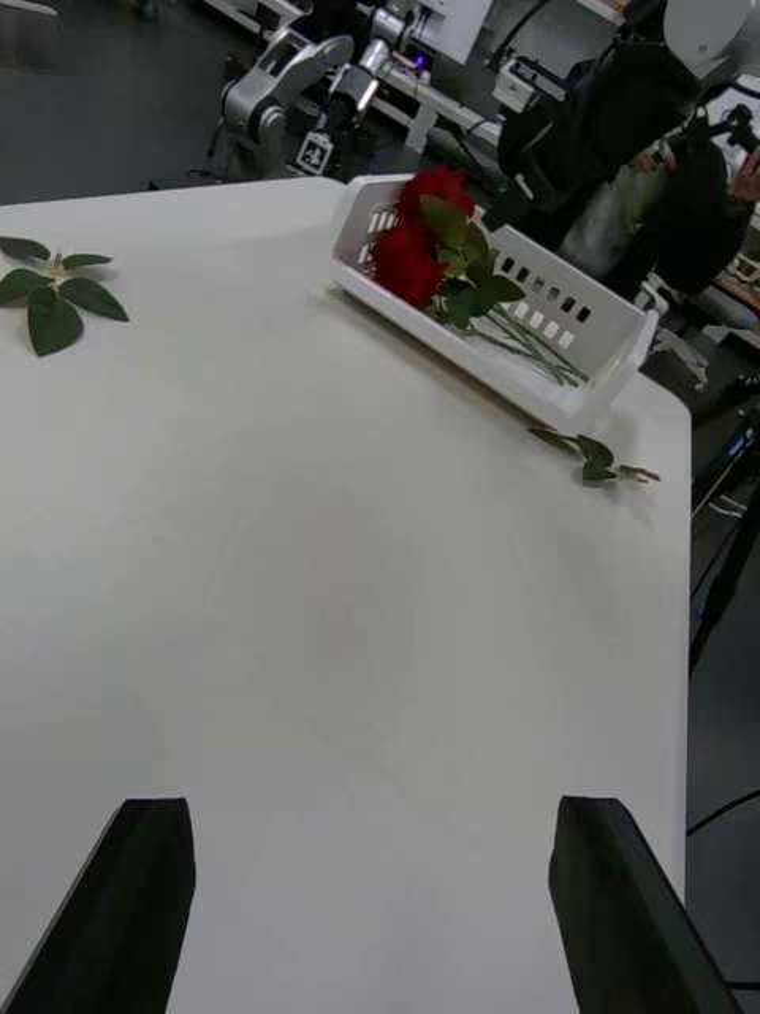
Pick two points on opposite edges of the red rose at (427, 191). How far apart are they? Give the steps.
Physical span ≈ 7.4 cm
Edges: (402, 192), (464, 190)
Span in pixels = √((464 - 402)² + (192 - 190)²) = 62 px
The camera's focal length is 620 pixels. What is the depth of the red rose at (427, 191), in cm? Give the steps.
Depth = focal length × physical span / span in pixels = 620 × 7.4 / 62 = 74.0 cm
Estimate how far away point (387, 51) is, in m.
1.905
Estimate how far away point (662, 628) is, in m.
0.526
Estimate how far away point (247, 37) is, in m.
4.686
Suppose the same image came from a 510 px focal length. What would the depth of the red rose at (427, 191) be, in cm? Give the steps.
Depth = focal length × physical span / span in pixels = 510 × 7.4 / 62 = 60.9 cm
